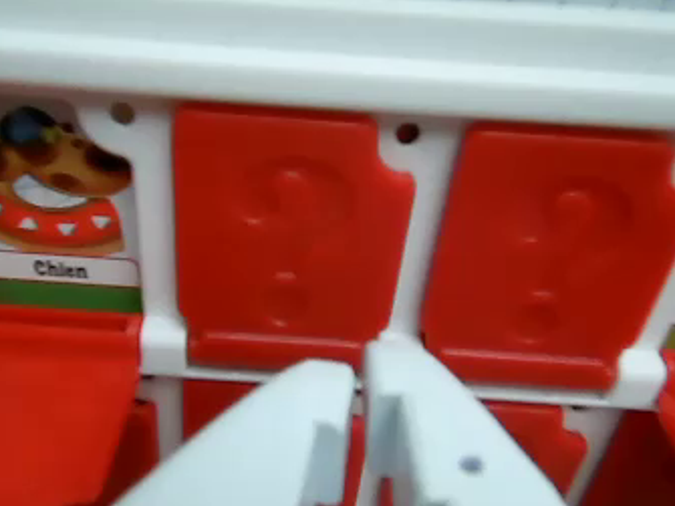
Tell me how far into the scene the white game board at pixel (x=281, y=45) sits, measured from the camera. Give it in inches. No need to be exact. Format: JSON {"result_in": 3}
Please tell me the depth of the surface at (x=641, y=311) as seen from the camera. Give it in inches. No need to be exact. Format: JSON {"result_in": 3}
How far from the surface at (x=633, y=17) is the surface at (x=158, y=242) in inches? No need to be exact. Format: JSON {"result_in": 2}
